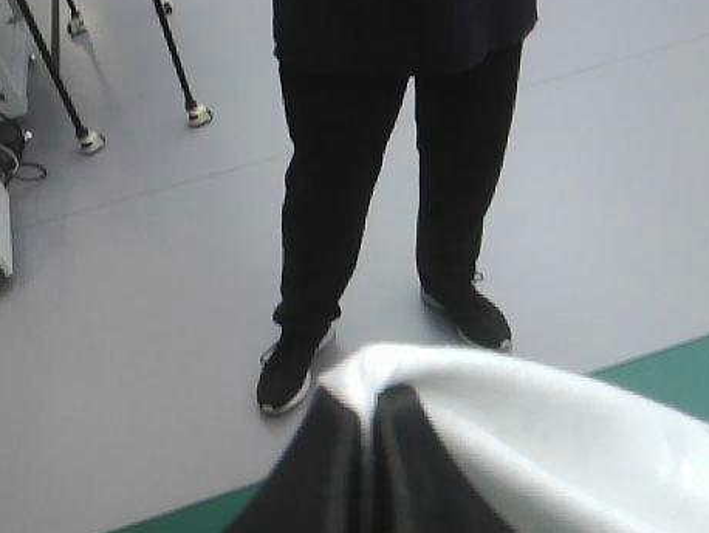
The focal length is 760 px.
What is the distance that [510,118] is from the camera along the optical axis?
1.27m

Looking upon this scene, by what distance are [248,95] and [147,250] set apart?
2.536 feet

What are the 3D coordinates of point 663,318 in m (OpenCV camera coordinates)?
(0.665, 0.111, 1.655)

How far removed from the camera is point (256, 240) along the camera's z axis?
2034mm

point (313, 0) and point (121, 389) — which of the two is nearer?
point (313, 0)

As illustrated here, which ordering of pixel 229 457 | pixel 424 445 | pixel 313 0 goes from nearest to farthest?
pixel 424 445 < pixel 313 0 < pixel 229 457

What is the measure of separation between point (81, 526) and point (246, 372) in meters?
0.44

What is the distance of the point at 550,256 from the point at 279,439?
2.523 feet

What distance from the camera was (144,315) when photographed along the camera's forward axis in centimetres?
189.2

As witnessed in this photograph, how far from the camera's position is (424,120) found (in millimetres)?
1278

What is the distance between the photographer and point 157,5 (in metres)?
2.40

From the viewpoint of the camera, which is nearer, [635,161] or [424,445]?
[424,445]

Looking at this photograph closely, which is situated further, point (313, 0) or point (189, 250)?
point (189, 250)

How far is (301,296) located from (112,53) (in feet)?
6.06

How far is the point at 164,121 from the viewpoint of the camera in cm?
253.6

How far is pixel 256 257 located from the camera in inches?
78.09

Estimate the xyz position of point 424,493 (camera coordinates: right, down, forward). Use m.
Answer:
(0.008, 0.025, 0.085)

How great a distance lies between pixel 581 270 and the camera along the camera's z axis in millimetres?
1785

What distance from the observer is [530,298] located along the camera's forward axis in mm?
1744

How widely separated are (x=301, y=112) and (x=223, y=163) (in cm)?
121.7

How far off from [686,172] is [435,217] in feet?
2.85

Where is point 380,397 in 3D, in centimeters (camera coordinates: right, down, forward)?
(0.4, 1.9, 11.1)

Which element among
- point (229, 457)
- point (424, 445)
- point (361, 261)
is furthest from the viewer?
point (361, 261)
